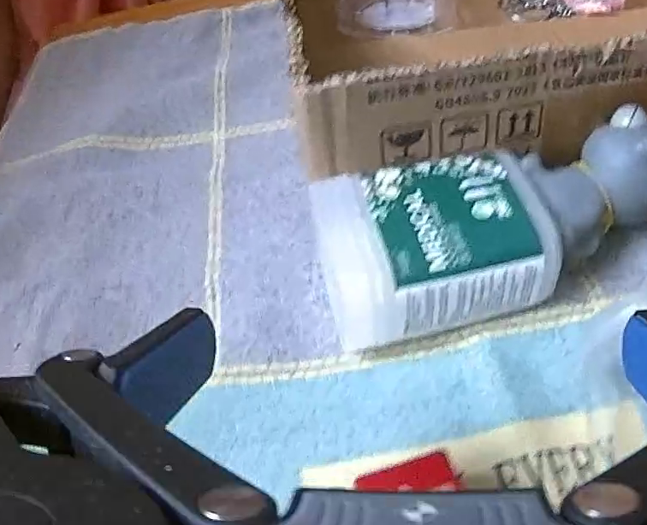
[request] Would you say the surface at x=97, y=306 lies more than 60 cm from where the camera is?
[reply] No.
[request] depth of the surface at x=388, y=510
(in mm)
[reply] It's about 63 mm away.
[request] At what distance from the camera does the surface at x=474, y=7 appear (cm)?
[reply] It's 38.6 cm away.
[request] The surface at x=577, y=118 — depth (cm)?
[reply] That's 25.0 cm.
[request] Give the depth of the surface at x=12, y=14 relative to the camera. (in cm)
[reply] It's about 69.6 cm away.
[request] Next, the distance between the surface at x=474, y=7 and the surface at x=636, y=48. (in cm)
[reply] I get 18.1 cm.
